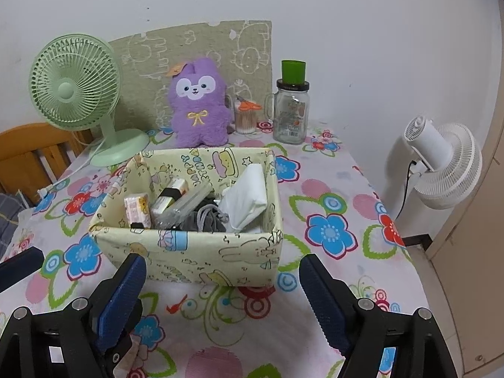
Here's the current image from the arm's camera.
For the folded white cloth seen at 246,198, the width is seven centimetres.
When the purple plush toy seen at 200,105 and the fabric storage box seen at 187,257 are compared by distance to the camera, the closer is the fabric storage box.
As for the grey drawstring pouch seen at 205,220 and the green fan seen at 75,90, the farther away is the green fan.
